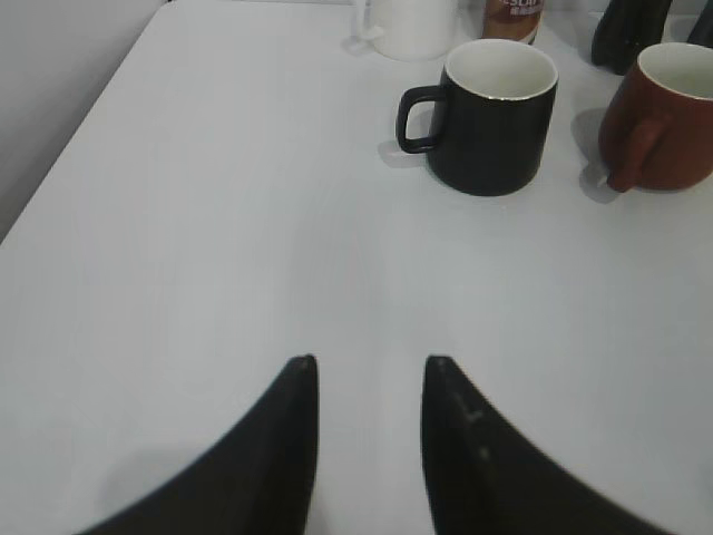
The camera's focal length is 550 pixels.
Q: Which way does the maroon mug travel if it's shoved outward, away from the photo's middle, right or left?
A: right
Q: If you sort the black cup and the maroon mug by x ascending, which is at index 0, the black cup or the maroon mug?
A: the black cup
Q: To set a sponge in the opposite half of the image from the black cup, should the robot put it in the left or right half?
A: left
